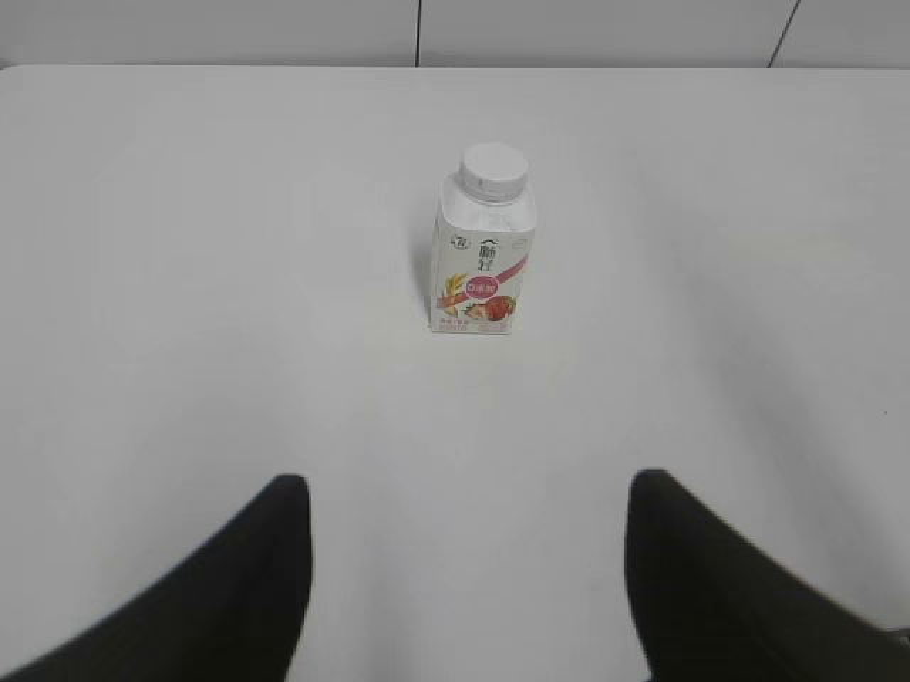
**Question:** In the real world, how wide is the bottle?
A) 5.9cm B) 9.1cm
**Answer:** A

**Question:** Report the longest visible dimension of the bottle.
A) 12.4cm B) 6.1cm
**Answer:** A

